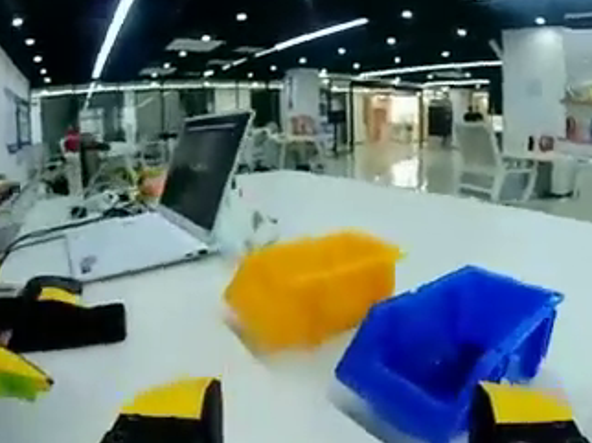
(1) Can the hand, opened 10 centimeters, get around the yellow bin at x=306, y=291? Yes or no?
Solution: No.
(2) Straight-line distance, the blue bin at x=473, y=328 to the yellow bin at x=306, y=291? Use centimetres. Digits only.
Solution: 16.8
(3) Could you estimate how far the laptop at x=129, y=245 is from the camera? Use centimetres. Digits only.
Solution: 63.8
